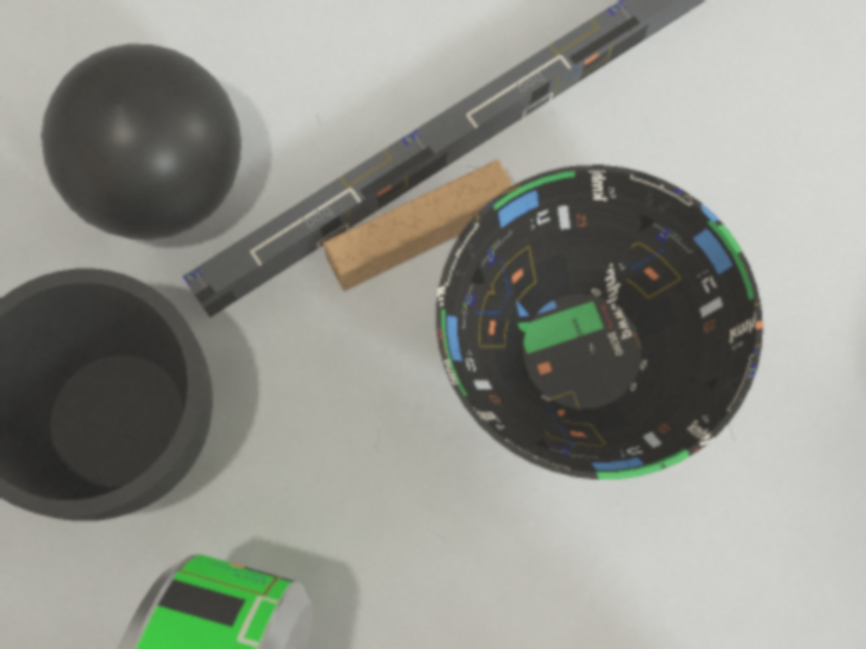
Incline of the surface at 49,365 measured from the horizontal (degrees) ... 67
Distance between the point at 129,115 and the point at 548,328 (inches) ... 5
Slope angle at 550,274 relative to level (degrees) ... 52
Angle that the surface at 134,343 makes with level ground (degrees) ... 64
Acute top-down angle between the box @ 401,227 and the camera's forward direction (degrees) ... 63
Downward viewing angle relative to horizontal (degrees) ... 75
